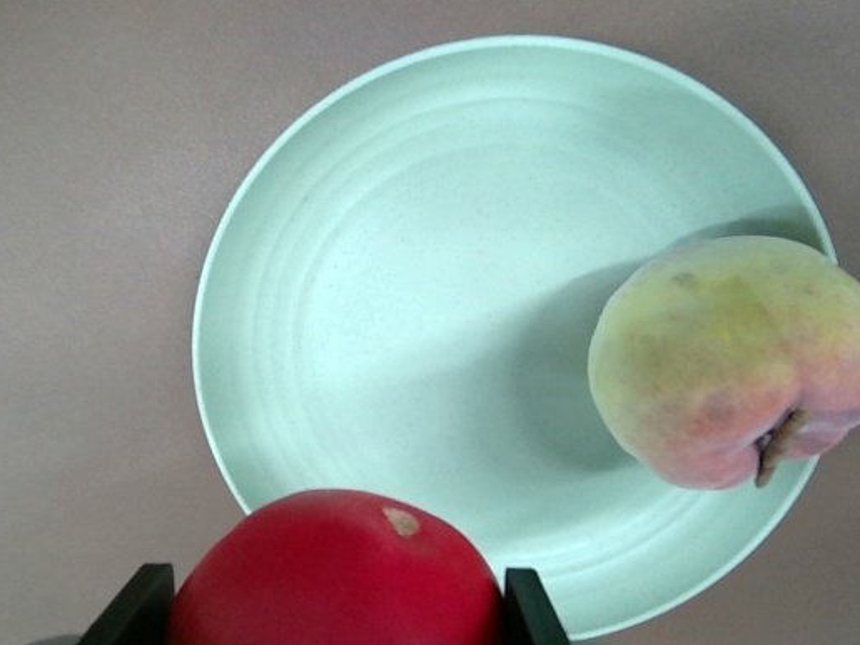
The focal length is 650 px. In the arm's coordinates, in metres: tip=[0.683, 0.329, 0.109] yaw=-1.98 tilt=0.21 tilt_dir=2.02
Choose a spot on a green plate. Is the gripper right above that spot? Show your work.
Green plate: at (399, 283)
Spot straight below the gripper: (392, 430)
Gap right in the picture ~ 0.004 m
Gap up in the picture ~ 0.061 m
Picture right, in the arm's axes = (cos(yaw), sin(yaw)) = (cos(-1.98), sin(-1.98)) = (-0.398, -0.917)
Picture up, in the arm's axes = (-sin(yaw), cos(yaw)) = (0.917, -0.398)
Move = gap right * picture right + gap up * picture up = 0.004 * (-0.398, -0.917) + 0.061 * (0.917, -0.398) = (0.054, -0.028) m
New position = tip + move = (0.683, 0.329) + (0.054, -0.028) = (0.737, 0.301) m
Distance to move = sqrt(0.054**2 + (-0.028)**2) = 0.061 m
Lined up (within 0.02 m)? 0.061 >= 0.02, so no
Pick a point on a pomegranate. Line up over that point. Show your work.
Pomegranate: at (334, 634)
Spot straight below the gripper: (392, 430)
Gap right in the picture ~ 0.007 m (measured in the arm's xy plane; from this camera angle, the point appears left of the landing spot)
Gap up in the picture ~ 0.019 m (measured in the arm's xy plane; from this camera angle, the point appears below the landing spot)
Picture right, in the arm's axes = (cos(yaw), sin(yaw)) = (cos(-1.98), sin(-1.98)) = (-0.398, -0.917)
Picture up, in the arm's axes = (-sin(yaw), cos(yaw)) = (0.917, -0.398)
Move = gap right * picture right + gap up * picture up = 0.007 * (-0.398, -0.917) + 0.019 * (0.917, -0.398) = (0.015, -0.014) m
New position = tip + move = (0.683, 0.329) + (0.015, -0.014) = (0.698, 0.315) m
Distance to move = sqrt(0.015**2 + (-0.014)**2) = 0.021 m
Lined up before the move (within 0.02 m)? 0.021 >= 0.02, so no
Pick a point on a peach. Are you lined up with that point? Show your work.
Peach: at (742, 358)
Spot straight below the gripper: (392, 430)
Gap right in the picture ~ 0.102 m
Gap up in the picture ~ 0.053 m
Picture right, in the arm's axes = (cos(yaw), sin(yaw)) = (cos(-1.98), sin(-1.98)) = (-0.398, -0.917)
Picture up, in the arm's axes = (-sin(yaw), cos(yaw)) = (0.917, -0.398)
Move = gap right * picture right + gap up * picture up = 0.102 * (-0.398, -0.917) + 0.053 * (0.917, -0.398) = (0.008, -0.115) m
New position = tip + move = (0.683, 0.329) + (0.008, -0.115) = (0.691, 0.214) m
Distance to move = sqrt(0.008**2 + (-0.115)**2) = 0.115 m
Lined up (within 0.02 m)? 0.115 >= 0.02, so no
